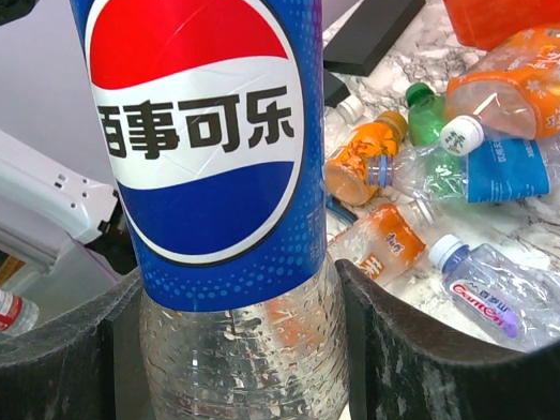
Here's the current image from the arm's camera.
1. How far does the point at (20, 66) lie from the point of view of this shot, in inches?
24.9 in
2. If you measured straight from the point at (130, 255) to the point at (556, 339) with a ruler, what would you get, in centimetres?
43.5 cm
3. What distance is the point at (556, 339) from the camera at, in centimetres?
32.8 cm
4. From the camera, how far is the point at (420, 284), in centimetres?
40.9 cm
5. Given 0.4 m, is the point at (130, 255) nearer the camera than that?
No
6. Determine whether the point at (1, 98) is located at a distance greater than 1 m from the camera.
No
